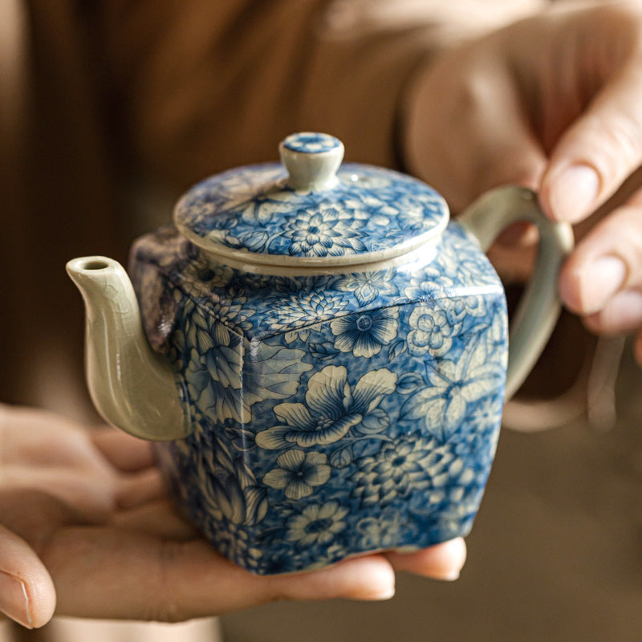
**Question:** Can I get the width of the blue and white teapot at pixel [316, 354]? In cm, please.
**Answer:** 12.1 centimetres

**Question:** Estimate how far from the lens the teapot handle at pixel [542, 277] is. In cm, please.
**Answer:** 33.2 centimetres

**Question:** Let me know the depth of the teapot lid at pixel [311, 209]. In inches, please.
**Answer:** 11.3 inches

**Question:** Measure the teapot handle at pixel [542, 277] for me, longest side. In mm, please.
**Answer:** 61 millimetres

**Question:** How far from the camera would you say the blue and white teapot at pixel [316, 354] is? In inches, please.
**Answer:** 10.7 inches

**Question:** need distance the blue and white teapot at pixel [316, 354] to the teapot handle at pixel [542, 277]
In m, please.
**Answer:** 0.091 metres

